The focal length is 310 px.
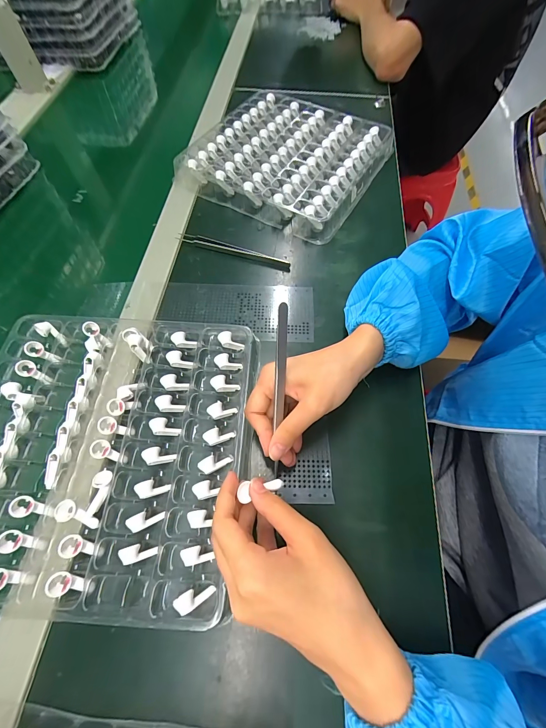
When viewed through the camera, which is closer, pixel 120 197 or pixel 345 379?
pixel 345 379

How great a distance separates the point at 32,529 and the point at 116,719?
0.146m

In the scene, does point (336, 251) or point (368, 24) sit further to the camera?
point (368, 24)

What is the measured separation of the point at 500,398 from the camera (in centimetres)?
30.1

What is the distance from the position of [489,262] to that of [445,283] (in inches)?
1.80

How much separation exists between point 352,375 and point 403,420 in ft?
0.308

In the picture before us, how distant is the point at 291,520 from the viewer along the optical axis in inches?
8.01

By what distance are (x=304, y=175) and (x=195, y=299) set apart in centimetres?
24.6

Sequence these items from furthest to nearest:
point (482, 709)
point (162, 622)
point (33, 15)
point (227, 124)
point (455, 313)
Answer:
1. point (33, 15)
2. point (227, 124)
3. point (455, 313)
4. point (162, 622)
5. point (482, 709)

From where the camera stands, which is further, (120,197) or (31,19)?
(120,197)

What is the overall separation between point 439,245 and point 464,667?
13.65 inches

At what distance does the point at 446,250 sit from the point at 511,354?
123 mm

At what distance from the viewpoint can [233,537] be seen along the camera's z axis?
195mm

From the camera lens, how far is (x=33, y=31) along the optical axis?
23.94 inches

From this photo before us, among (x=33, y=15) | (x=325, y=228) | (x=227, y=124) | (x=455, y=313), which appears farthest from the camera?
(x=33, y=15)

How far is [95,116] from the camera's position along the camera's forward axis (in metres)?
0.729

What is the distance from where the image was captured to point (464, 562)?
14.74 inches

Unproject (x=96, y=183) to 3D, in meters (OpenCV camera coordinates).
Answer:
(-0.452, -0.463, 0.799)

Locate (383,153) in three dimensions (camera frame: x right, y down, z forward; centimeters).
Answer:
(17.1, -32.4, 48.3)

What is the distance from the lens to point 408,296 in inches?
10.59

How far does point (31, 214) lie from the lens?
1.674ft

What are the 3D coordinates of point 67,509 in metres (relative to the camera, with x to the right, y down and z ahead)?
(-0.165, 0.116, 0.248)

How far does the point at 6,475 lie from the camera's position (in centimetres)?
26.9
